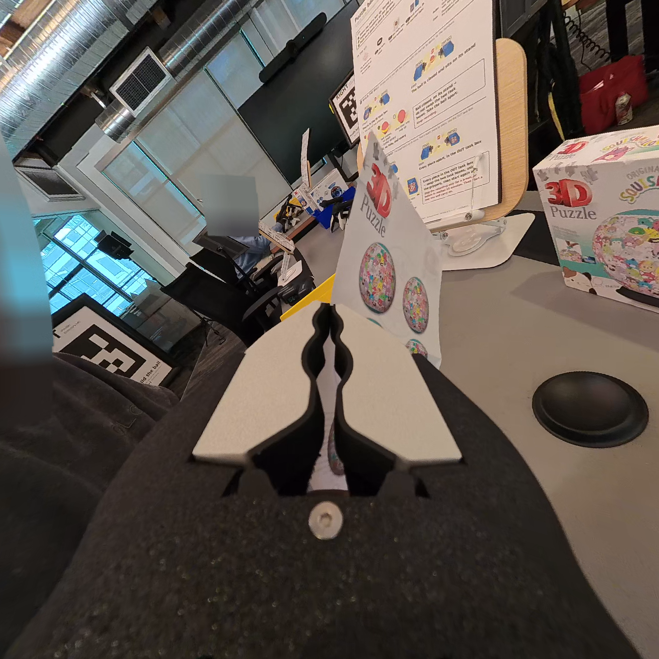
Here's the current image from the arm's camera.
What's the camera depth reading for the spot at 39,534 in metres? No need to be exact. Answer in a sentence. Looking through the camera, the spot at 39,534 is about 0.3 m away.
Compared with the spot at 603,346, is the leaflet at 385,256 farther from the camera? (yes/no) No
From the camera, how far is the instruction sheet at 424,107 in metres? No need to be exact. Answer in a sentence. The z-distance from the camera to the instruction sheet at 424,107 is 0.5 m.
